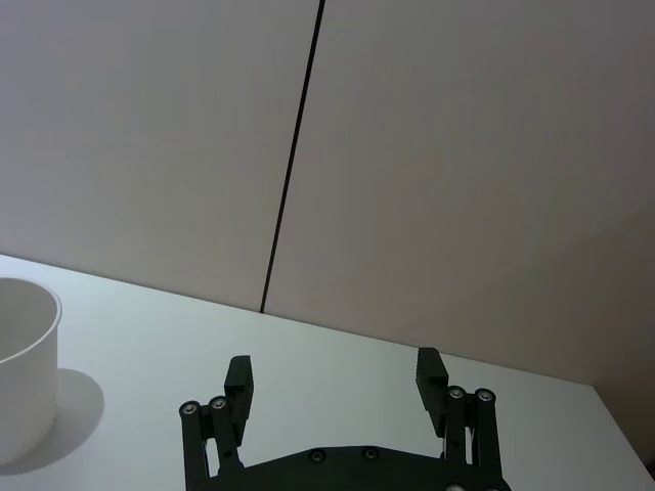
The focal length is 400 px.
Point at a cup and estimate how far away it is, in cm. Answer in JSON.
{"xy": [31, 309], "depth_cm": 28.0}
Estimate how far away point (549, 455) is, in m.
0.42
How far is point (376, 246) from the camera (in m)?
0.42
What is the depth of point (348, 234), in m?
0.42
